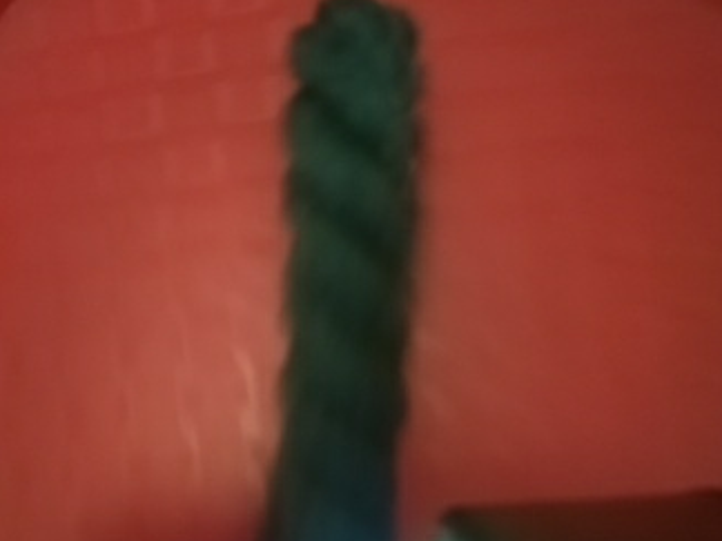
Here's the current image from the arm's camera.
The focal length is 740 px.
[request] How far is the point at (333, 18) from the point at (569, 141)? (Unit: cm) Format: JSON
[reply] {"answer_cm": 4.0}
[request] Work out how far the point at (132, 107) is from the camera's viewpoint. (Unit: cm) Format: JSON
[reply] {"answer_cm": 11.1}
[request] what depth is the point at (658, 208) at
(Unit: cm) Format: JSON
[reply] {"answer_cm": 11.0}
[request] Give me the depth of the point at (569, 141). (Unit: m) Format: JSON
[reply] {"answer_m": 0.111}
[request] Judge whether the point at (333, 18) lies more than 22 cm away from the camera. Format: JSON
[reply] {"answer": false}
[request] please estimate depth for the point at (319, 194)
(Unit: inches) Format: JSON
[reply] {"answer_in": 4.1}
